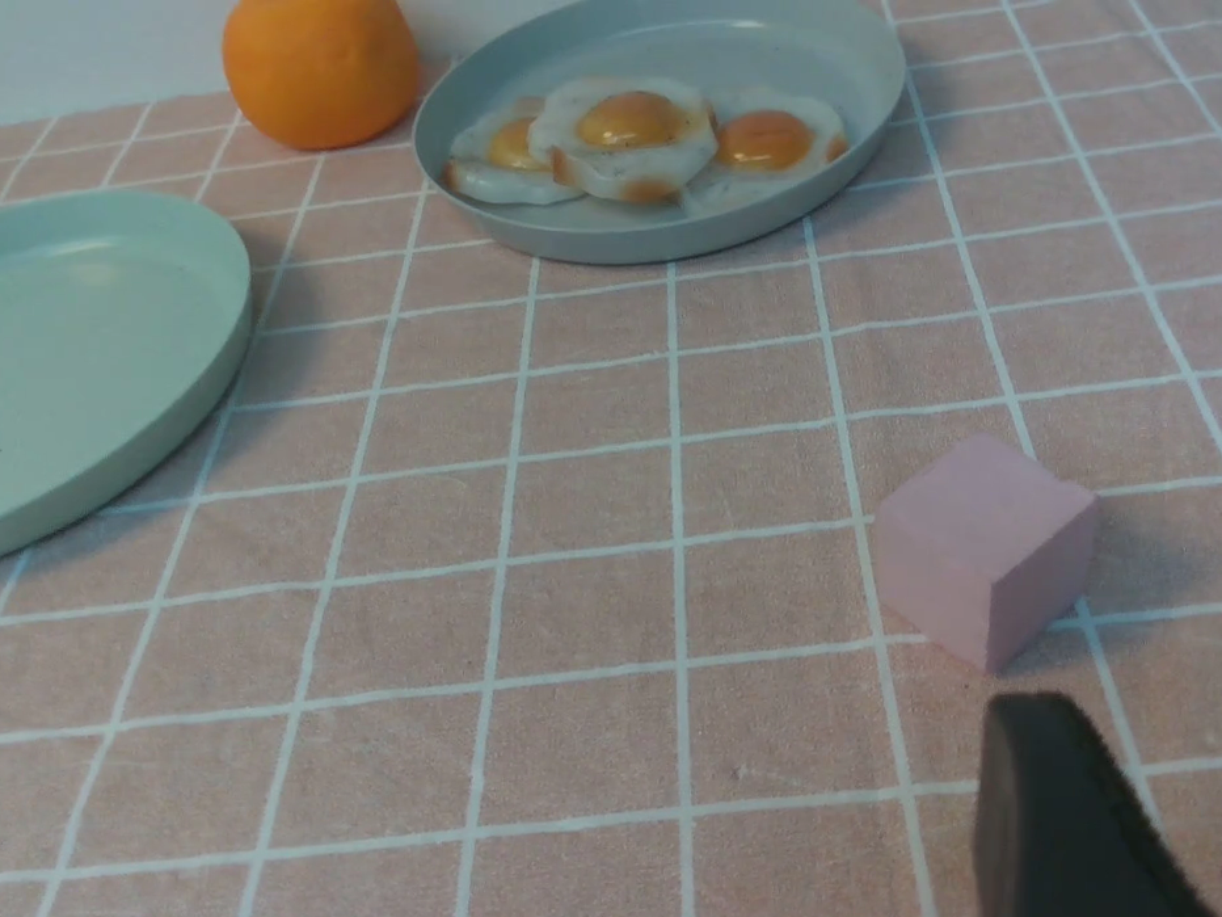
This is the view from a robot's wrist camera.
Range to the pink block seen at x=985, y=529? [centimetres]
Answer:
25.5
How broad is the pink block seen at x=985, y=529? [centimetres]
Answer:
4.9
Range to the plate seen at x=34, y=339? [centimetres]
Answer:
42.2
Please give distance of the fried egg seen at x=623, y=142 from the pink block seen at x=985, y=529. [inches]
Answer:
9.2
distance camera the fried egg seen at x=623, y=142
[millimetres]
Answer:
426
